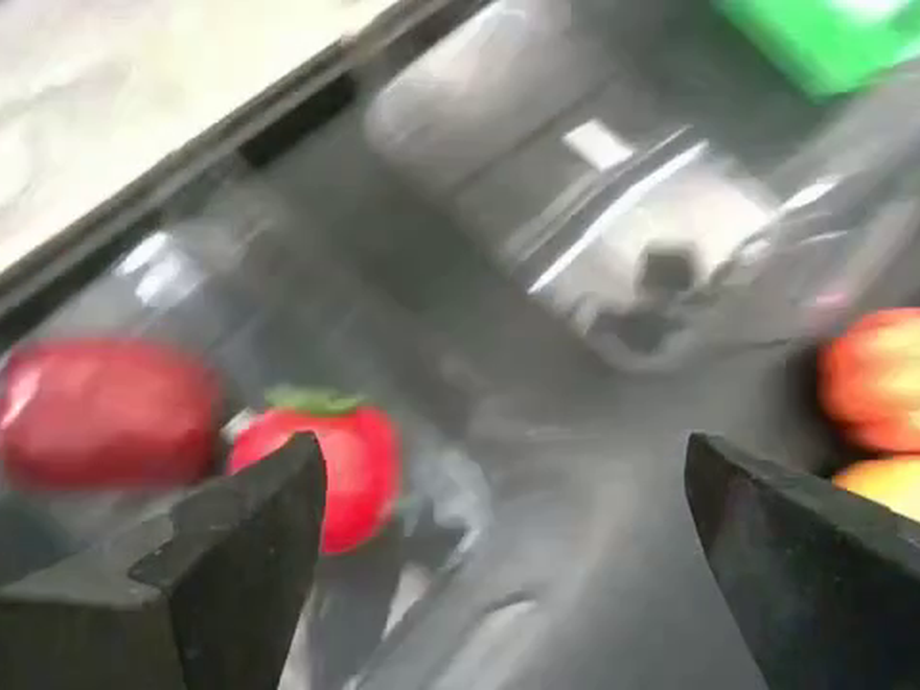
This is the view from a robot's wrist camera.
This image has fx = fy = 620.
In a swap of the red toy tomato @ (919, 390) and the red fruit @ (106, 405), is the red fruit @ (106, 405)'s trip across the image toward the right or left?
right

A bar sliding in from the right side of the image would reach which one last, the red toy tomato @ (919, 390) or the red fruit @ (106, 405)?
the red fruit

